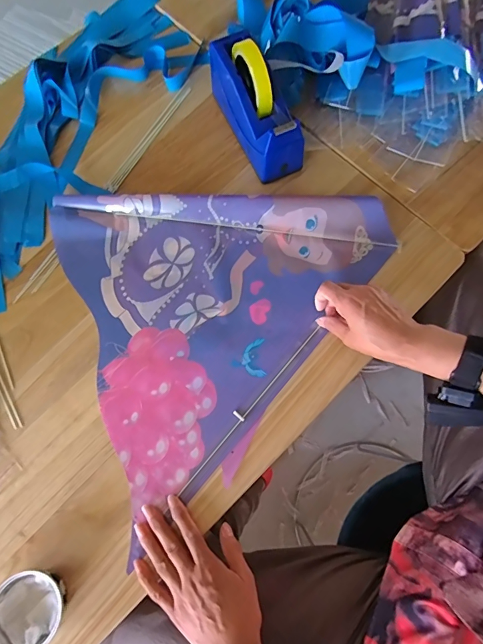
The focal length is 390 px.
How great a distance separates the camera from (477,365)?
15.31 inches

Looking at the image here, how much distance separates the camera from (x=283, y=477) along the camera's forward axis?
1008 millimetres

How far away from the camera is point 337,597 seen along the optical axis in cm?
48.0

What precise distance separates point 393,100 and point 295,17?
19.7 cm

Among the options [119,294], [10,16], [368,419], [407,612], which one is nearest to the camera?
[407,612]

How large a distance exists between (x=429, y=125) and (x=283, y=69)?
244 mm

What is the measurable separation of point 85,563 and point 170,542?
0.114 m

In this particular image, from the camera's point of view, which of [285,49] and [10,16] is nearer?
[285,49]

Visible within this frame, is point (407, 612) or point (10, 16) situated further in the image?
point (10, 16)

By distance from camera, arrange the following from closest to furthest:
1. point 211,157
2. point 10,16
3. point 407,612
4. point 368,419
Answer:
point 407,612
point 211,157
point 368,419
point 10,16

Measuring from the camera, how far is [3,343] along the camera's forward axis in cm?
56.3

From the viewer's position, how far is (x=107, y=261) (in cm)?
59.6

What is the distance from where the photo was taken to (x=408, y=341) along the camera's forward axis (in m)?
0.439

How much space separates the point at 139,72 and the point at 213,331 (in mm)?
480

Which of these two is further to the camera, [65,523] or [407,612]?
[65,523]

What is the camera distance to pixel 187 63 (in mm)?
693

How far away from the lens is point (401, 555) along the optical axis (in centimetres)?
42.8

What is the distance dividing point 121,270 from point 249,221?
0.209m

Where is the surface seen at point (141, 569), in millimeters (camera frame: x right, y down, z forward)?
(-119, 294, 468)

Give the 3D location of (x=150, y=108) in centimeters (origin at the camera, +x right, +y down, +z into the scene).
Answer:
(-15.6, -36.7, 67.5)

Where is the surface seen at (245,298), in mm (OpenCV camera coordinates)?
(6, -35, 574)

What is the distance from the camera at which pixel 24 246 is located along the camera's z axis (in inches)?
23.84

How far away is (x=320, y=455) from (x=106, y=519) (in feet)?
2.118
